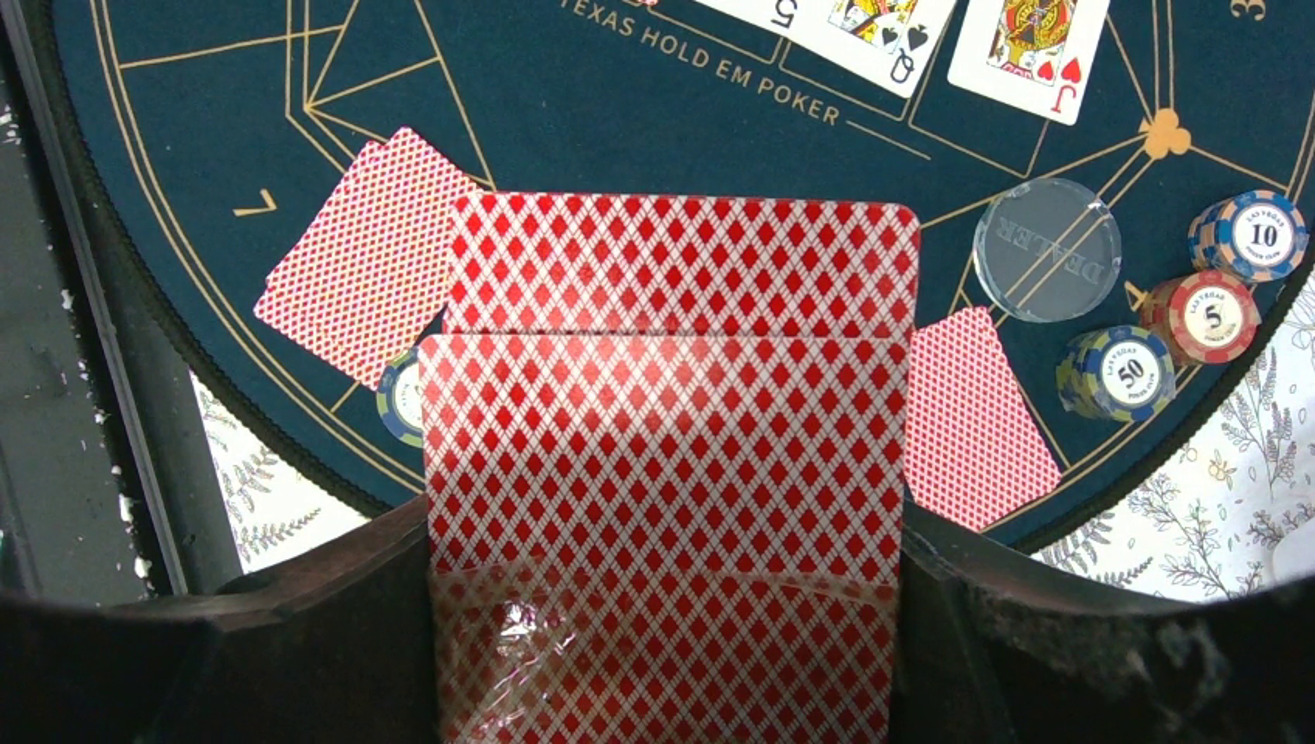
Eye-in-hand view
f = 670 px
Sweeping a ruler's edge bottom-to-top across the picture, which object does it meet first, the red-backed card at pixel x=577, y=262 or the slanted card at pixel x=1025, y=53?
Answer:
the red-backed card
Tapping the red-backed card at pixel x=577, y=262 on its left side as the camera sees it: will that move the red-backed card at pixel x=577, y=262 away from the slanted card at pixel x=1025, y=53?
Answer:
no
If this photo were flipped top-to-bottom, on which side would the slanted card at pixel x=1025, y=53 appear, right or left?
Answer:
right
